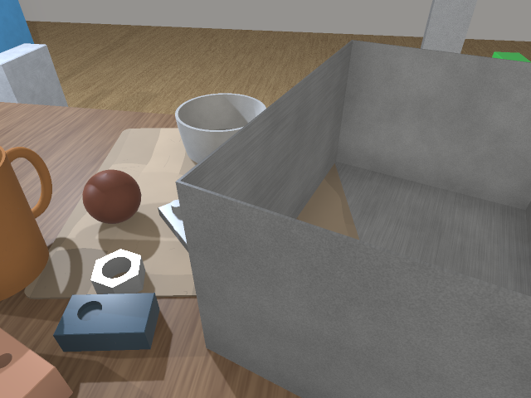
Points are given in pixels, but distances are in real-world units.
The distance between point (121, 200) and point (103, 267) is 72mm.
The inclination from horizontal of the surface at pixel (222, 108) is 83 deg.
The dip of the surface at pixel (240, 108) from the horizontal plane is 83 deg.
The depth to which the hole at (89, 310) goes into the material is 5mm.
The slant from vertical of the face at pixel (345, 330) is 0 deg.
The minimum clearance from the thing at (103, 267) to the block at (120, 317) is 6mm.
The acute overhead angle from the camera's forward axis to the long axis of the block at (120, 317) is 88 deg.
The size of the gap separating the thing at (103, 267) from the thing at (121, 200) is 45mm.
